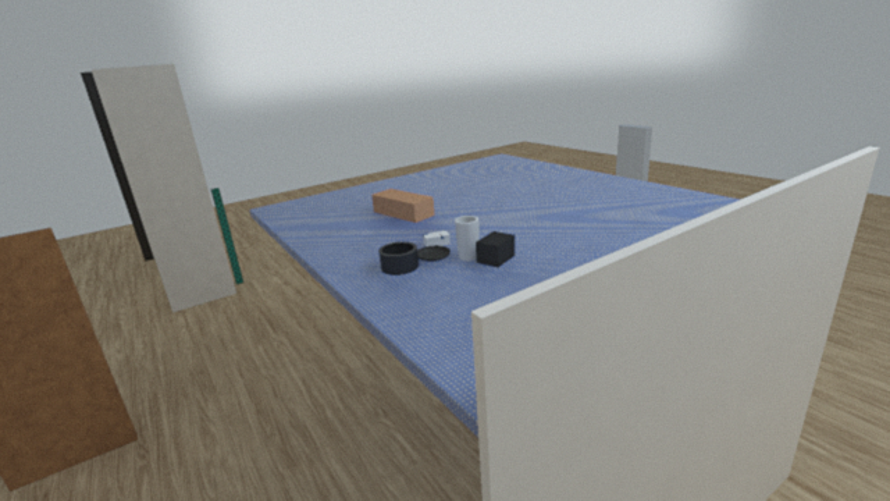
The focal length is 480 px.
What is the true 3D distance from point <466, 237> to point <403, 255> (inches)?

6 in

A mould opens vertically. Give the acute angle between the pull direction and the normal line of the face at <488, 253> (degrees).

90 deg

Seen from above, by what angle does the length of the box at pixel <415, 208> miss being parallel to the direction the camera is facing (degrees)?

45 deg

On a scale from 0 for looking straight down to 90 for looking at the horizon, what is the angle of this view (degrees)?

67 deg

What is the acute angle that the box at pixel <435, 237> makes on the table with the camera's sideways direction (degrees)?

16 deg

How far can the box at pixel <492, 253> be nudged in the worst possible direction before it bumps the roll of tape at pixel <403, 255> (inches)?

5 in

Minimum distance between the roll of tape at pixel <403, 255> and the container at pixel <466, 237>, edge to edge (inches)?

4 in

